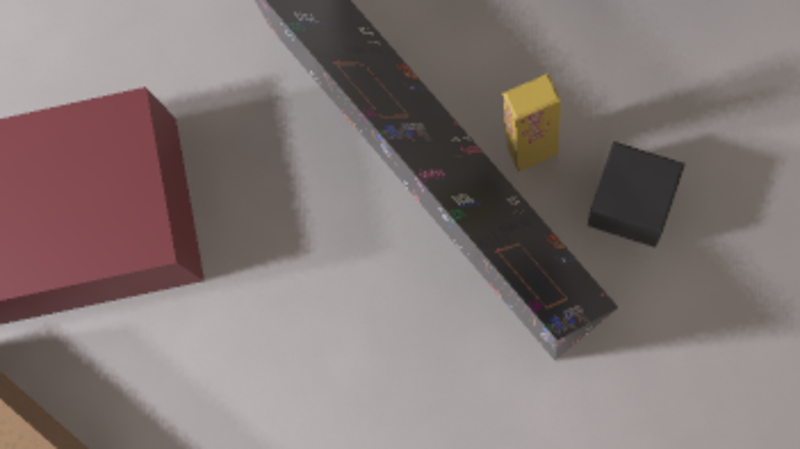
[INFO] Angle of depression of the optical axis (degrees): 75°
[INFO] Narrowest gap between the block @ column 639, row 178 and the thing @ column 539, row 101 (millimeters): 17 mm
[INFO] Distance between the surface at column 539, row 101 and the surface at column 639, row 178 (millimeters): 48 mm
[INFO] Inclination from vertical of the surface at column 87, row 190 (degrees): 90°
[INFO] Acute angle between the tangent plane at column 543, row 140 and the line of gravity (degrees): 0°
